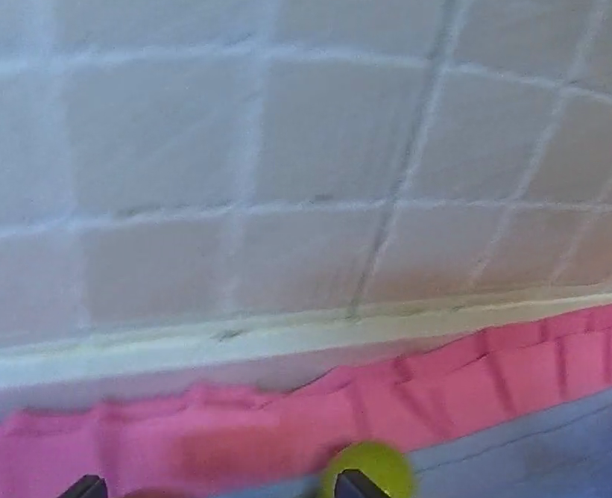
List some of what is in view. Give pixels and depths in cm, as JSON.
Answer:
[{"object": "pale blue quilted mat", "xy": [540, 463], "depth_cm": 29.5}]

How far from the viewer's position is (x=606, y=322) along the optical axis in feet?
1.22

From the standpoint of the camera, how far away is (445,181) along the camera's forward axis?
267 mm

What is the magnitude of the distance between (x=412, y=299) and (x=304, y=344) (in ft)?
0.23

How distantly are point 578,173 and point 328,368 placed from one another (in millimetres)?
186

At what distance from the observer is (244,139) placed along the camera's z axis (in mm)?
218

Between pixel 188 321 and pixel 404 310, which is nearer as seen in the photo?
pixel 188 321

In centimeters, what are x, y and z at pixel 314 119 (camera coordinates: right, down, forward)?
(0.5, -5.2, 22.1)

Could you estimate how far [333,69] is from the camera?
0.21 metres

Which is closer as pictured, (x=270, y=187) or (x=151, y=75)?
(x=151, y=75)

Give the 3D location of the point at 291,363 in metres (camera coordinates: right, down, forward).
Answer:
(-0.007, 0.063, 0.305)

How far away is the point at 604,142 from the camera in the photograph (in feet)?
0.91

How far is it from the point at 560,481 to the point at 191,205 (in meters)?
0.26

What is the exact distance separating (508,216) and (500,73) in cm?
9.5

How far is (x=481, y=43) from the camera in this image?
0.22 metres

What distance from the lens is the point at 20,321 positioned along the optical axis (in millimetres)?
242

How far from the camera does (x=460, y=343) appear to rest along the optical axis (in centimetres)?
34.1

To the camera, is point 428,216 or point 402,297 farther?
point 402,297
